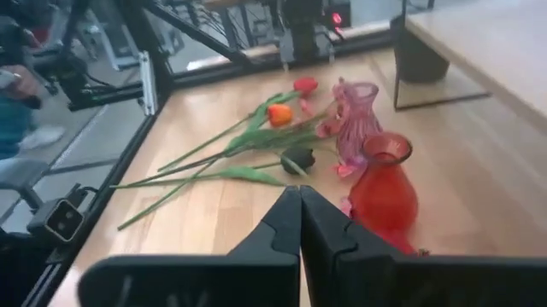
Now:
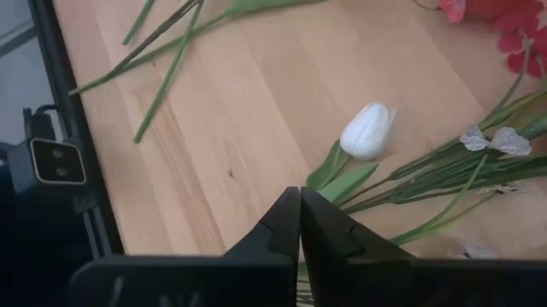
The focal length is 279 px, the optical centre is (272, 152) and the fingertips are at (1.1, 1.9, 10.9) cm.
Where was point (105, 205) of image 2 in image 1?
[65, 266]
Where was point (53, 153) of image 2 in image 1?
[66, 213]
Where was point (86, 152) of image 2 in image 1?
[87, 225]
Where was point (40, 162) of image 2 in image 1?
[55, 214]
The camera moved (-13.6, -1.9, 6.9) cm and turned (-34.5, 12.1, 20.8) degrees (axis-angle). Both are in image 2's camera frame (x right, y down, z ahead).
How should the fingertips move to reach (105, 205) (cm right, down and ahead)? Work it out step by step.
In image 1: (65, 266)
Lens distortion: small
With the camera's turn undone = (65, 266) rotated by (34.5, -12.1, -20.8) degrees = (25, 178)
Shift in x = 25 - 105 = -80 px
Pixels from centre = 25 - 272 = -247 px
Depth = (focal length · move right - pixels from centre · move ahead) / shift = (279 · (-13.6) - (-247) · 6.9) / (-80) = (-3794.4 - (-1704.3)) / (-80) = -2090.1 / (-80) = 26.1 cm
Right of the camera ≈ -15.8 cm
Down from the camera ≈ 5.1 cm
From the fingertips = (right, down, depth) - fingertips = (-15.8, 5.1, 26.1) - (1.1, 1.9, 10.9) = (-16.9, 3.2, 15.2) cm
Is that point where the fingertips would close? no
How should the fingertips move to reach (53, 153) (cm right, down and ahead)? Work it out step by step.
In image 1: (66, 213)
Lens distortion: small
With the camera's turn undone = (66, 213) rotated by (34.5, -12.1, -20.8) degrees = (-22, 134)
Shift in x = -22 - 53 = -75 px
Pixels from centre = -22 - 272 = -294 px
Depth = (focal length · move right - pixels from centre · move ahead) / shift = (279 · (-13.6) - (-294) · 6.9) / (-75) = (-3794.4 - (-2028.6)) / (-75) = -1765.8 / (-75) = 23.5 cm
Right of the camera ≈ -18.7 cm
Down from the camera ≈ 0.1 cm
From the fingertips = (right, down, depth) - fingertips = (-18.7, 0.1, 23.5) - (1.1, 1.9, 10.9) = (-19.8, -1.8, 12.6) cm
Is that point where the fingertips would close? no
